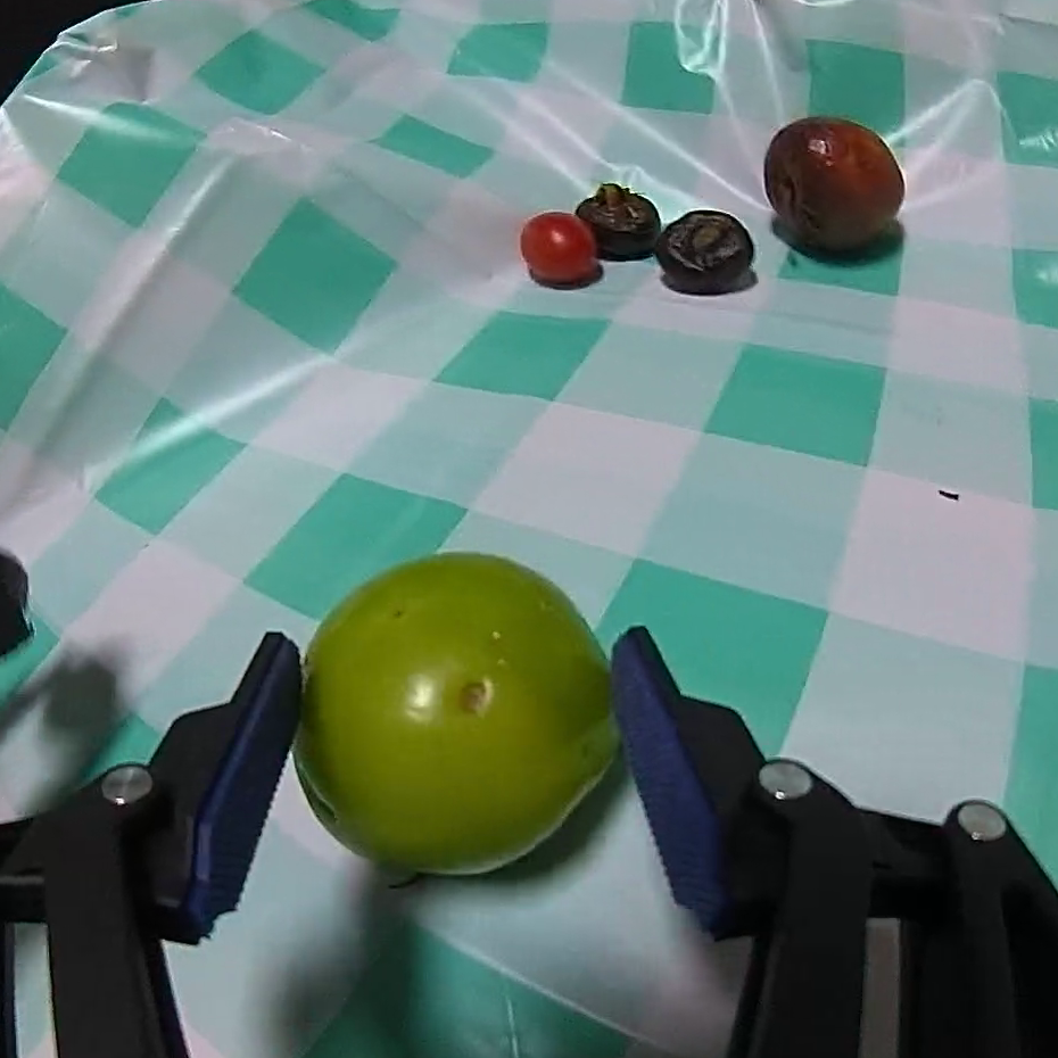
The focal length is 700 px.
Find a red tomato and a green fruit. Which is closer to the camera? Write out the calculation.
Red tomato: pixel (553, 241), depth ≈ 30.0 cm
Green fruit: pixel (459, 719), depth ≈ 10.6 cm
Comparison: 10.6 < 30.0
Closer: green fruit
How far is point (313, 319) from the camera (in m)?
0.310
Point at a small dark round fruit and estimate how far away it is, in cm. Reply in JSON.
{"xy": [832, 174], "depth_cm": 24.6}
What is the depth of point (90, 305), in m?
0.281
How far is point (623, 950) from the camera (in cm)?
11.5
